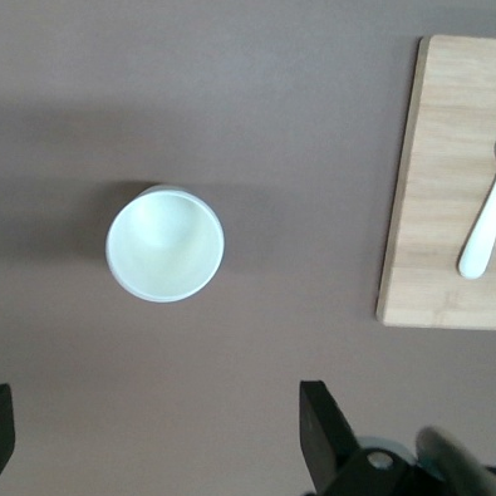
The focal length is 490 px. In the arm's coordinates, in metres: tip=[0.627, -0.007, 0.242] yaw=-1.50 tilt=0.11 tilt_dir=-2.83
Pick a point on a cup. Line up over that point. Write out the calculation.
Cup: pixel (166, 235)
Going straight down, the gripper lands at: (163, 222)
Offset right in the picture ≈ 0.002 m
Offset up in the picture ≈ -0.011 m
Picture right, in the arm's axes = (cos(yaw), sin(yaw)) = (cos(-1.50), sin(-1.50)) = (0.071, -0.997)
Picture up, in the arm's axes = (-sin(yaw), cos(yaw)) = (0.997, 0.071)
Move = offset right · picture right + offset up · picture up = 0.002 · (0.071, -0.997) + (-0.011) · (0.997, 0.071) = (-0.011, -0.003) m
Goal = tip + move = (0.627, -0.007) + (-0.011, -0.003) = (0.616, -0.010) m
Distance to move = √((-0.011)² + (-0.003)²) = 0.011 m
Already lined up (within 0.02 m)? 0.011 < 0.02, so yes
